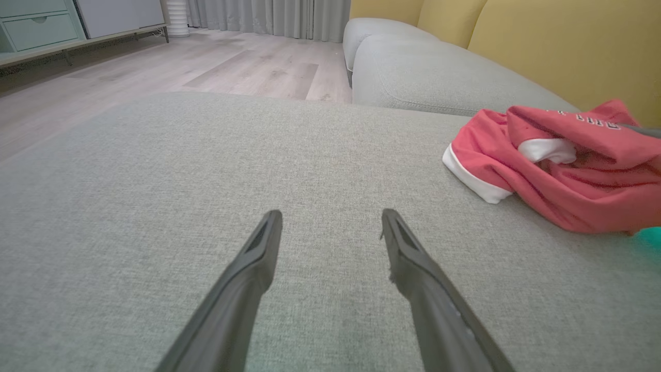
> Now determine: the spot at [287, 53] or the garment at [567, 181], which is farther from the camera?
spot at [287, 53]
> Now determine: the spot at [96, 71] or the cushion at [155, 181], which is farther from the camera?
spot at [96, 71]
> Now determine: the spot at [248, 150] or the spot at [288, 202], which is farther from the camera?
spot at [248, 150]
> Now determine: the spot at [106, 221] or the spot at [262, 56], which is farther from the camera?
spot at [262, 56]
> does the camera sit more than 70 mm from the spot at [53, 193]
True or false?
true
> Length of the straight line joining the spot at [106, 221] and the spot at [248, 150]? [mm] Leave out the unit.
120
> Can you estimate how far the garment at [567, 181] is from the cushion at [155, 181]? [mm] Leave out the unit.
308
